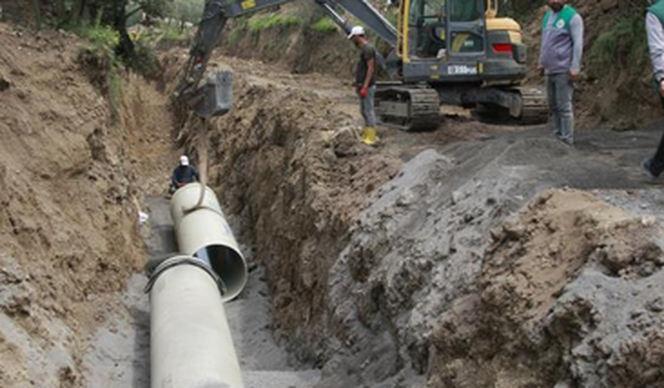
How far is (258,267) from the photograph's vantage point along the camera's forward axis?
15.6 metres

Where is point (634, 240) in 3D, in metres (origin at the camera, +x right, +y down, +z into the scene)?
(2.26, 0.34, 6.43)

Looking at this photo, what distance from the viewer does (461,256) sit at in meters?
8.37

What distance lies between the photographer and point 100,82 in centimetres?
1782

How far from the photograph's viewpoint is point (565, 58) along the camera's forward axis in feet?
33.5

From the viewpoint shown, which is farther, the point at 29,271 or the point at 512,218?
the point at 29,271

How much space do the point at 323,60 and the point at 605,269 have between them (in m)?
26.7

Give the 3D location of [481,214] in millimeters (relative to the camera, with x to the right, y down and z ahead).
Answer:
(1537, 211, 8747)

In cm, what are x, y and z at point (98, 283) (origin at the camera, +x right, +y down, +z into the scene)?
(-336, 129, 1210)

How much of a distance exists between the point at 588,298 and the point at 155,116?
22.8m

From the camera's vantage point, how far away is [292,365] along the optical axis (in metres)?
11.8

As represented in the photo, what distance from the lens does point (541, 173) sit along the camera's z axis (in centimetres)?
905

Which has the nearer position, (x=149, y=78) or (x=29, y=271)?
(x=29, y=271)

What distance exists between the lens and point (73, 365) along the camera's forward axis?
8529mm

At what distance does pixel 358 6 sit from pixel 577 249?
9.48 meters

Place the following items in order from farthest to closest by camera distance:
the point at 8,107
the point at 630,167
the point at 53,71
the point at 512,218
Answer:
the point at 53,71 > the point at 8,107 > the point at 630,167 > the point at 512,218

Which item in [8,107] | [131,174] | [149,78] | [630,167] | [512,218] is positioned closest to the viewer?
[512,218]

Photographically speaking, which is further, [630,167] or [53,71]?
[53,71]

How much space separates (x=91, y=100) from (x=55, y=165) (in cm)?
303

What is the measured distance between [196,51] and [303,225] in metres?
3.90

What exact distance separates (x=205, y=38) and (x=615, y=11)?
8111mm

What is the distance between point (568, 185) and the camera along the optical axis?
28.2 ft

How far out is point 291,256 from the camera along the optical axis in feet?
46.2
